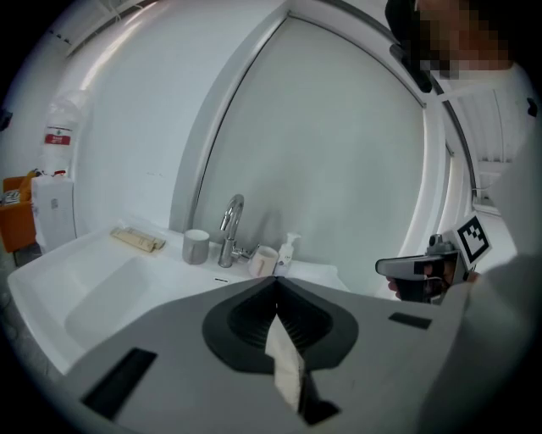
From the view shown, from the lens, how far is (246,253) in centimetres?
41.7

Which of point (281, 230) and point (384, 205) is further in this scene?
point (384, 205)

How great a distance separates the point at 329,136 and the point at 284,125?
243 millimetres

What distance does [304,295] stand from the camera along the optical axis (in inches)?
2.94

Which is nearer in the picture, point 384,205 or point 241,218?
point 241,218

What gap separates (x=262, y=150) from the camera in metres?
0.549

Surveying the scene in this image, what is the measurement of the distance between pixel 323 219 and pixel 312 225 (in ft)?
0.221

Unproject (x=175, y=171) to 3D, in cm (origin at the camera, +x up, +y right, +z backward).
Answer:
(15.8, -35.6, -38.1)

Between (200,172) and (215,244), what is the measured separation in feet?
1.115

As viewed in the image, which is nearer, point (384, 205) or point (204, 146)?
point (204, 146)

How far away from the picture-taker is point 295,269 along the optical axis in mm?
514

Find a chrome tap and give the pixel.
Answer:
(229,228)

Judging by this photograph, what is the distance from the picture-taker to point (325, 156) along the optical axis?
23.41 inches

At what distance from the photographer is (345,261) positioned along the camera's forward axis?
740mm

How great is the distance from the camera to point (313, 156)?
58.7 cm

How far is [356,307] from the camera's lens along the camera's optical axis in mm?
51

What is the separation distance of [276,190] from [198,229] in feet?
1.401

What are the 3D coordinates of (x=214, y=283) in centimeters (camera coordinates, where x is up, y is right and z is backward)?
(-22.2, -19.4, -36.4)
